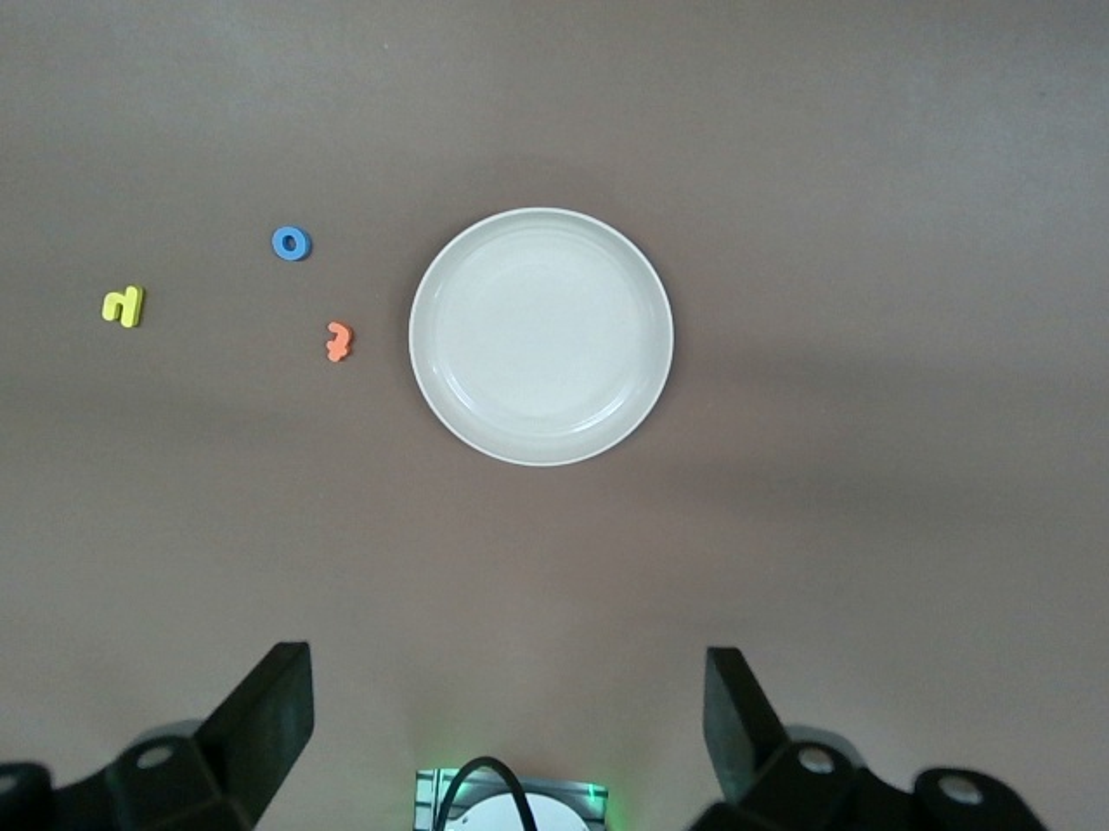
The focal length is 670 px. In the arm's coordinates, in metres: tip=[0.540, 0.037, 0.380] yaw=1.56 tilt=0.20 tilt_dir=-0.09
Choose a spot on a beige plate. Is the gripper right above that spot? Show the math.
Beige plate: pixel (543, 338)
Spot straight below the gripper: (547, 344)
Error right in the picture ≈ -0.003 m
Error up in the picture ≈ 0.005 m
Picture right, in the arm's axes = (cos(yaw), sin(yaw)) = (cos(1.56), sin(1.56)) = (0.011, 1.000)
Picture up, in the arm's axes = (-sin(yaw), cos(yaw)) = (-1.000, 0.011)
Move = error right × picture right + error up × picture up = -0.003 × (0.011, 1.000) + 0.005 × (-1.000, 0.011) = (-0.005, -0.003) m
Target = tip + move = (0.540, 0.037) + (-0.005, -0.003) = (0.535, 0.034) m
Distance to move = √((-0.005)² + (-0.003)²) = 0.006 m
Lined up (within 0.02 m)? 0.006 < 0.02, so yes
